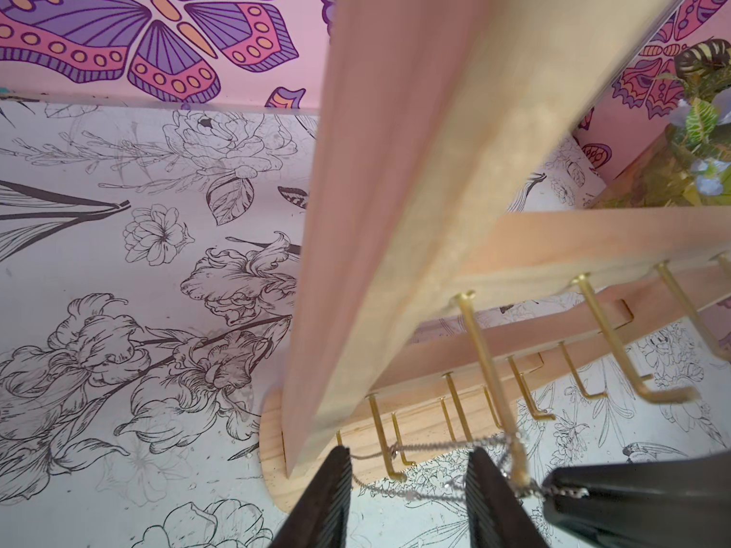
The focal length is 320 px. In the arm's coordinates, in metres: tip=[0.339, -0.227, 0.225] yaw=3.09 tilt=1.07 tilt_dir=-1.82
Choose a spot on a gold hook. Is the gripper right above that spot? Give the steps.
Gold hook: pixel (581, 282)
Where the gripper would land: (321, 489)
Gap right in the picture ≈ 0.033 m
Gap up in the picture ≈ 0.039 m
Picture right, in the arm's axes = (cos(yaw), sin(yaw)) = (cos(3.09), sin(3.09)) = (-0.999, 0.052)
Picture up, in the arm's axes = (-sin(yaw), cos(yaw)) = (-0.052, -0.999)
Move = gap right * picture right + gap up * picture up = 0.033 * (-0.999, 0.052) + 0.039 * (-0.052, -0.999) = (-0.035, -0.037) m
Target = tip + move = (0.339, -0.227) + (-0.035, -0.037) = (0.304, -0.264) m
Length of the move = sqrt((-0.035)^2 + (-0.037)^2) = 0.051 m
Lined up (within 0.02 m)? 0.051 >= 0.02, so no
